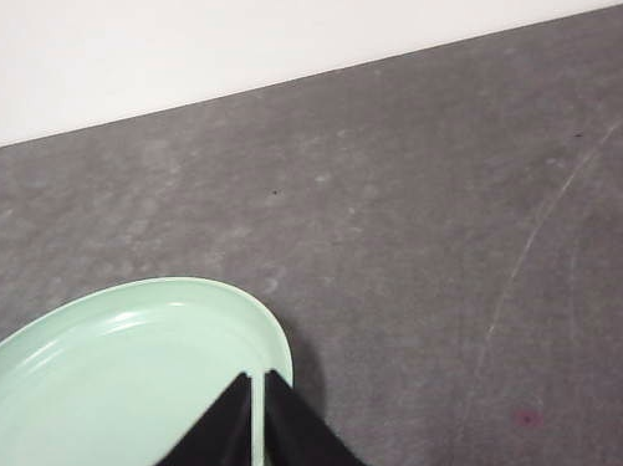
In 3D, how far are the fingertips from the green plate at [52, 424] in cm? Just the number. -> 22
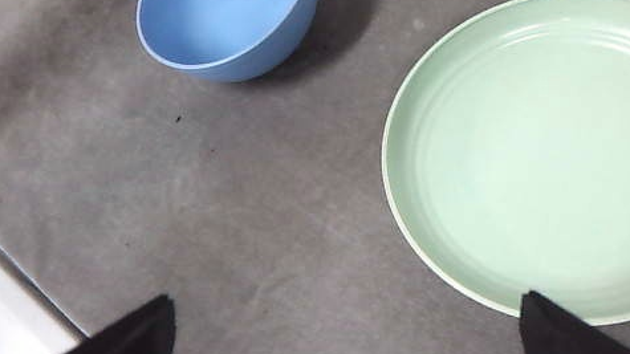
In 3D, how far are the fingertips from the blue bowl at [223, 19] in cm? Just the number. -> 38
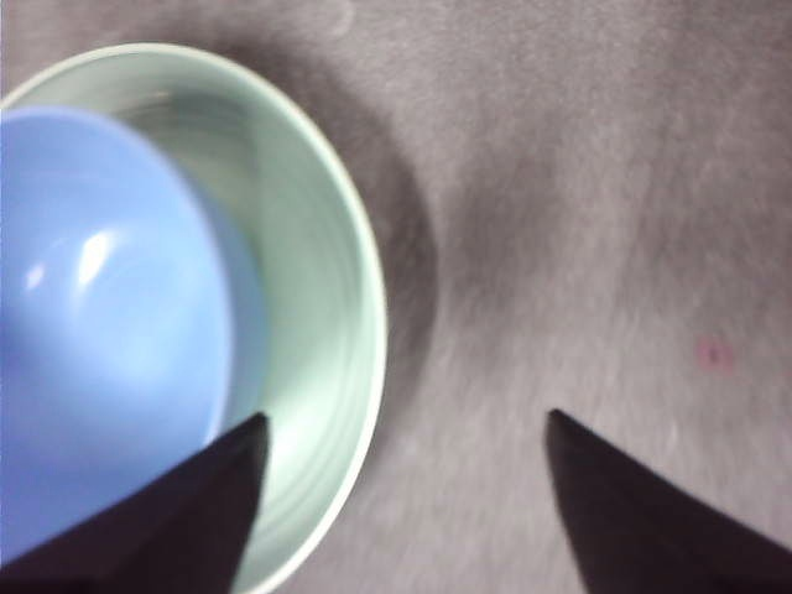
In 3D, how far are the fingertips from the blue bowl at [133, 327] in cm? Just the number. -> 15
